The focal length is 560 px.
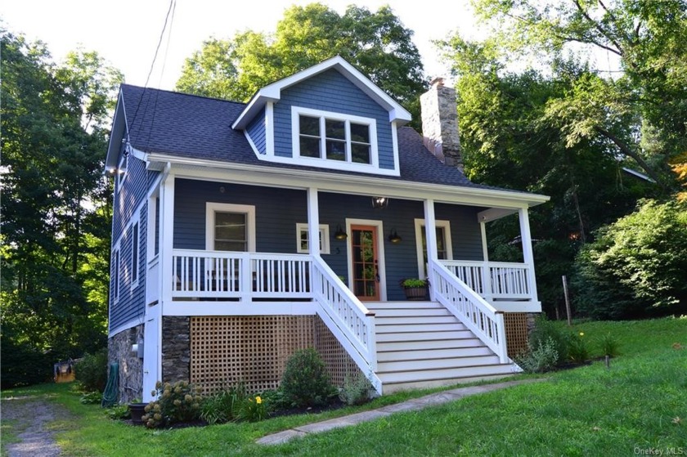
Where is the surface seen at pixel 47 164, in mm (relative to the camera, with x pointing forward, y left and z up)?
(23375, 12302, 2654)

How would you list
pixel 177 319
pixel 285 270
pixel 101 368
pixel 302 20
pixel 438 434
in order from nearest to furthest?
1. pixel 438 434
2. pixel 177 319
3. pixel 285 270
4. pixel 101 368
5. pixel 302 20

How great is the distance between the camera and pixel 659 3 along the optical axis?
2059 centimetres

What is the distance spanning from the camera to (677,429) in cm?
452

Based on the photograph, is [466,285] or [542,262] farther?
[542,262]

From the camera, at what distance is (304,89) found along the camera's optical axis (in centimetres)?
1302

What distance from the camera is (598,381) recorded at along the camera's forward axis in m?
6.71

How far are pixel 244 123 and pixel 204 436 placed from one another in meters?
8.49

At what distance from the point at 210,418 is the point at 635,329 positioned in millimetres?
12246

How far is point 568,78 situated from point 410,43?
9020 millimetres

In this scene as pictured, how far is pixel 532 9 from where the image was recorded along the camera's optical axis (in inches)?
924

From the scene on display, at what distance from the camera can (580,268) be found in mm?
19344

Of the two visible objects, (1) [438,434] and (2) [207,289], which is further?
(2) [207,289]

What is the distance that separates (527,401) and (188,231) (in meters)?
7.74

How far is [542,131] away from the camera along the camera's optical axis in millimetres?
23172

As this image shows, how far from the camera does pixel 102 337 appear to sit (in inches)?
966

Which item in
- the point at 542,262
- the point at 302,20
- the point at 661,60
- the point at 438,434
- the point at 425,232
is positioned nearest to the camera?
the point at 438,434

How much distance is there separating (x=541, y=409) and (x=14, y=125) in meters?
23.1

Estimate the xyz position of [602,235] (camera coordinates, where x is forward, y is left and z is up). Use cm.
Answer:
(1888, -870, -25)

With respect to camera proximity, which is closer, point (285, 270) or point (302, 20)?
point (285, 270)

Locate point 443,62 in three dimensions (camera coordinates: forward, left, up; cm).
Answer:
(2680, -478, 792)

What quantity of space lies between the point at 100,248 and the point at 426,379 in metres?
21.6

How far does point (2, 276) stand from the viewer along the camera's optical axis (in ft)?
65.8
